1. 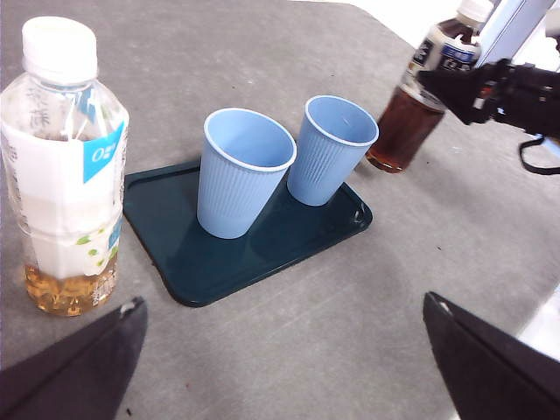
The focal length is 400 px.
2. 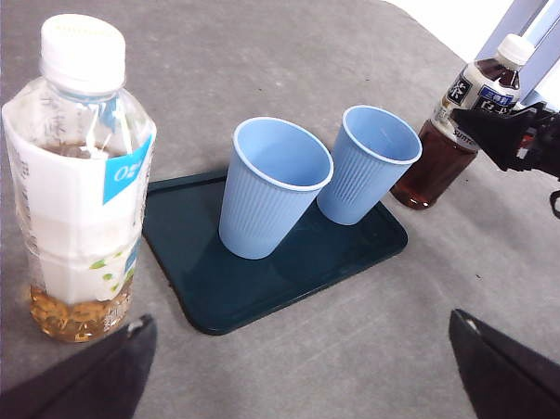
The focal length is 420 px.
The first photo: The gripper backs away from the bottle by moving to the right.
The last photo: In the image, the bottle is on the left.
